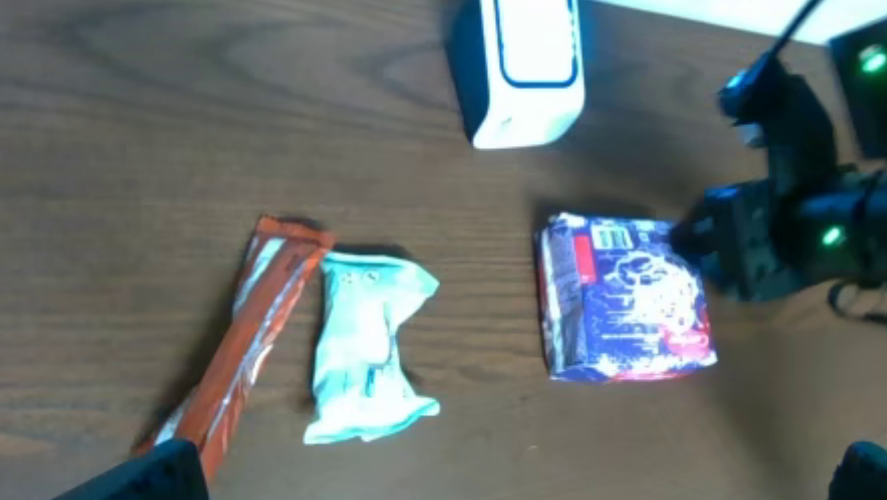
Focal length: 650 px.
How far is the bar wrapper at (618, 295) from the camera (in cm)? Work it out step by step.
Real span ≈ 12.5 cm
Opposite edges: (540, 300), (702, 290)
Apparent span = √((702 − 540)² + (300 − 290)²) = 162 px
Distance from the camera = focal length × real span / apparent span = 650 × 12.5 / 162 = 50.2 cm
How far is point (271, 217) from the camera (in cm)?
43.6
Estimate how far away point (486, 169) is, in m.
0.532
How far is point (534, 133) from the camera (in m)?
0.532
